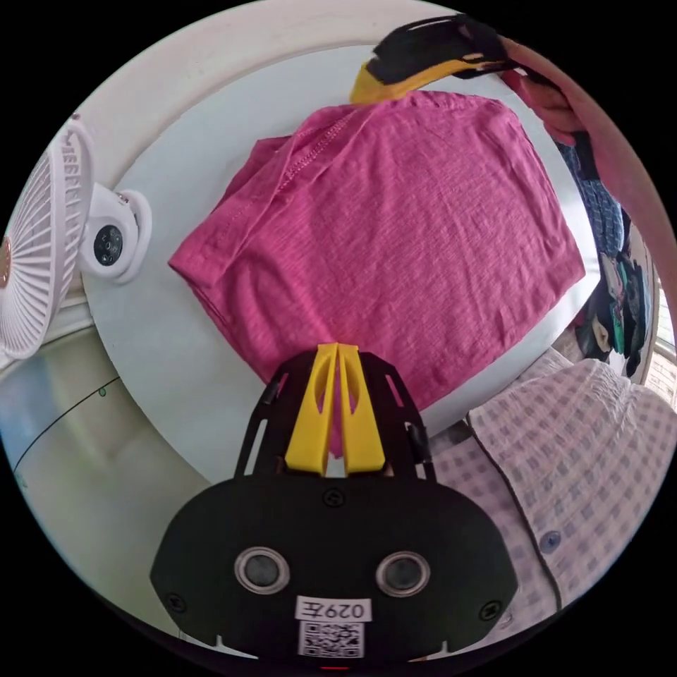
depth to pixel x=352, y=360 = 10.9 cm
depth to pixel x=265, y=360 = 21.5 cm
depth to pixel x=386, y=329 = 21.9 cm
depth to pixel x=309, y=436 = 6.9 cm
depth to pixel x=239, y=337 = 21.0 cm
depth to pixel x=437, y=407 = 26.4 cm
